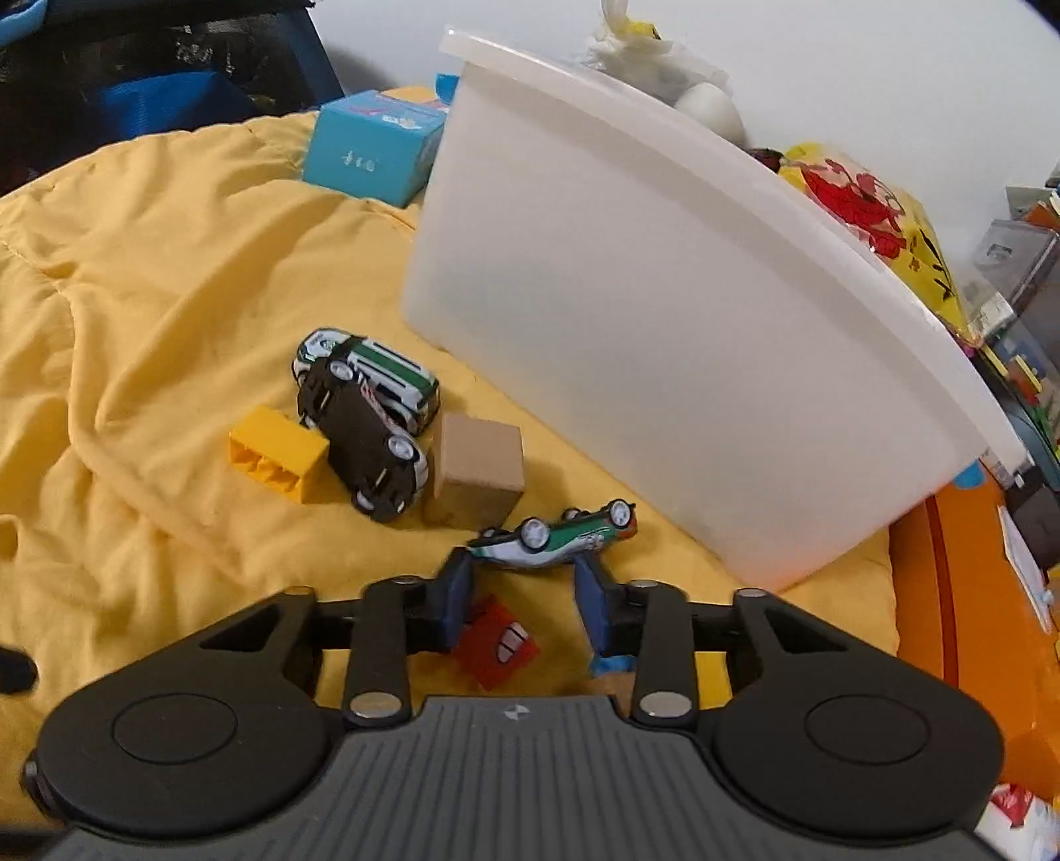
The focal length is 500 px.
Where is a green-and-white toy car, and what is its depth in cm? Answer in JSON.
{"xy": [557, 538], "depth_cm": 15.6}
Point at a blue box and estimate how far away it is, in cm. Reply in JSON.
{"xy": [371, 150], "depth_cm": 27.1}
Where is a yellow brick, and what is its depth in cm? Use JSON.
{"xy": [279, 454], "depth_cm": 14.6}
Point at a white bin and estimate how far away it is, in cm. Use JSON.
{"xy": [663, 345], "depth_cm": 16.8}
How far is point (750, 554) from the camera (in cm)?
19.7
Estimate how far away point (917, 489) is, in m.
0.140
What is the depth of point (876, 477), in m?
0.147
